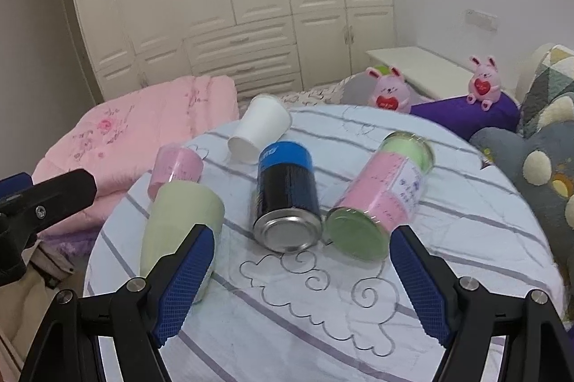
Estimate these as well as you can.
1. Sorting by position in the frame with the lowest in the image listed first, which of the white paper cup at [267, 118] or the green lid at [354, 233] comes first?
the green lid
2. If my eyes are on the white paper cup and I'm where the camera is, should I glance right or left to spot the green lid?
right
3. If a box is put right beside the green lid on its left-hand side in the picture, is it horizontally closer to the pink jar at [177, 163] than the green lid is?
yes
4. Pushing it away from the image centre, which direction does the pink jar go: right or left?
left
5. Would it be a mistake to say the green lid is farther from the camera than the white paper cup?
yes
